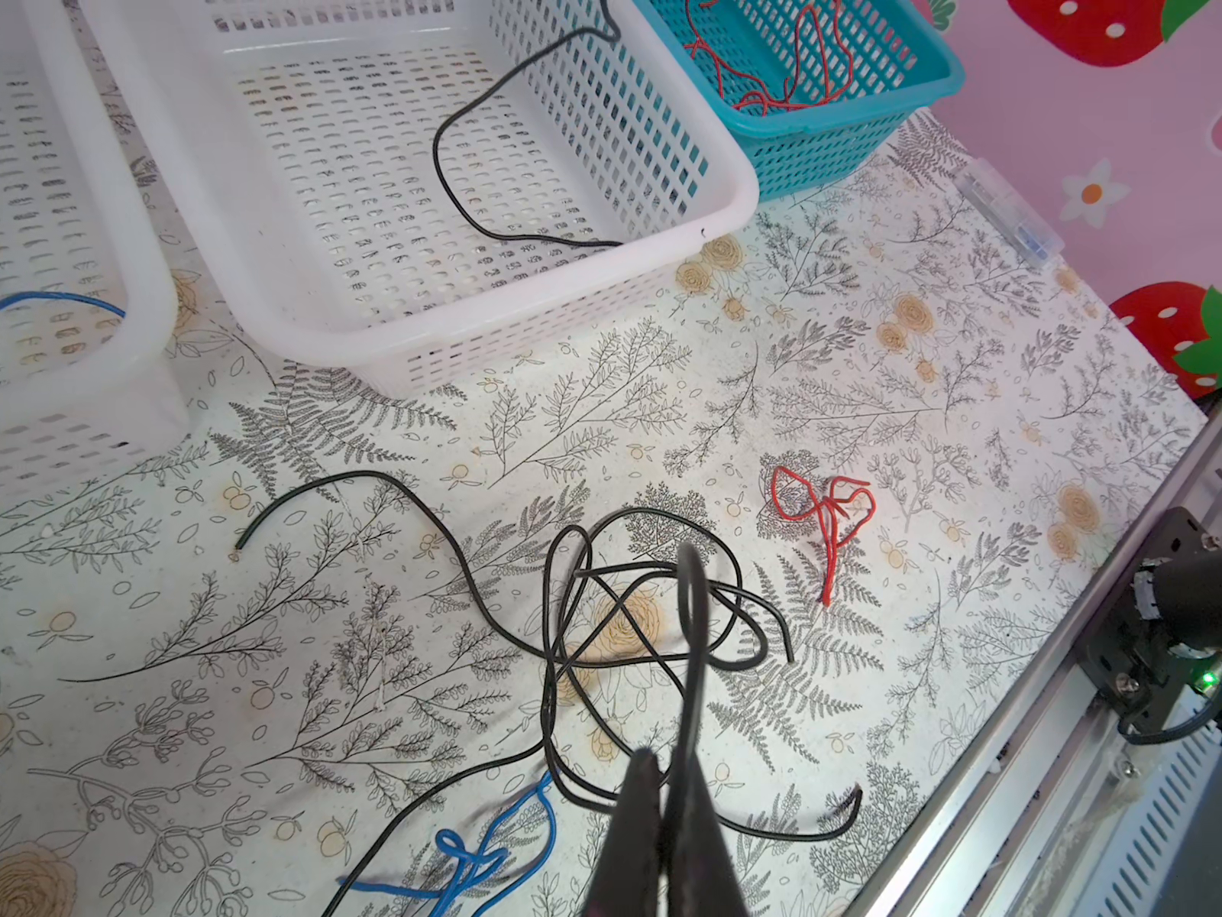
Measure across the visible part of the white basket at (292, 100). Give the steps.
Actual size: about 25.9 cm
Opposite edges: (176, 198), (757, 198)
Apparent size = 757 - 176 = 581 px
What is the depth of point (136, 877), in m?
0.21
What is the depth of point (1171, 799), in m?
0.35
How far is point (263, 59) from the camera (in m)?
0.35
